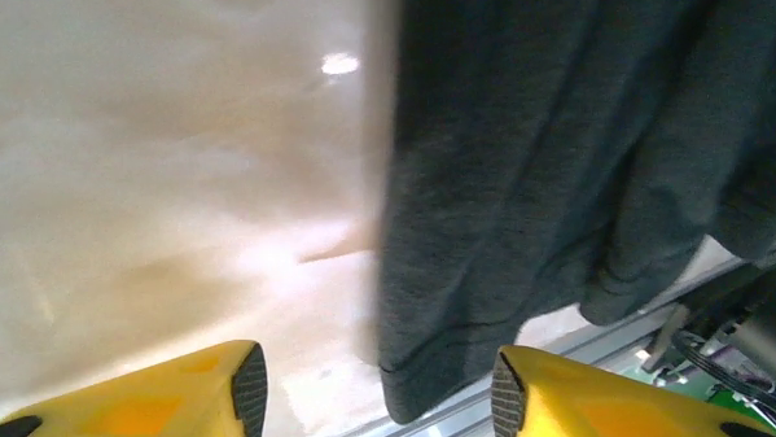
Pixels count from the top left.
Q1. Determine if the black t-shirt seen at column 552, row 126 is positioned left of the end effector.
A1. no

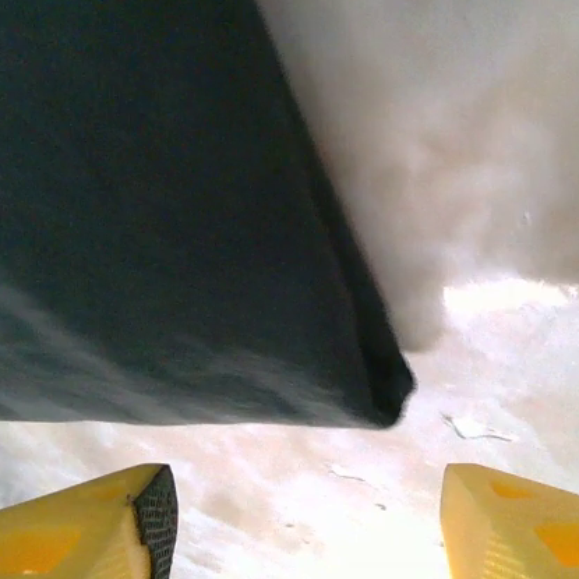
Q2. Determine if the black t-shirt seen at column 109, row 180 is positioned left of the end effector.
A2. yes

